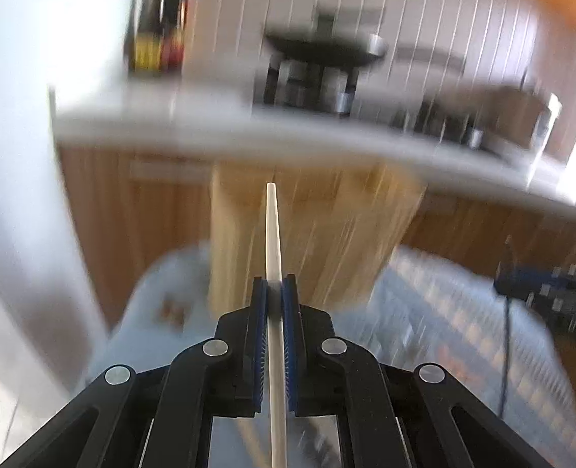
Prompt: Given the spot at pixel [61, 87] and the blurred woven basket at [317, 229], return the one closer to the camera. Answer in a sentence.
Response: That's the blurred woven basket at [317, 229].

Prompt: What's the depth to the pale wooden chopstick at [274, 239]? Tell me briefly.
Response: About 13.5 cm.

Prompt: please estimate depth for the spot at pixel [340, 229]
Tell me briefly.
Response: About 23.0 cm.

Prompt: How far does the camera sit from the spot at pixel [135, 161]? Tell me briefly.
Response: Looks like 45.5 cm.

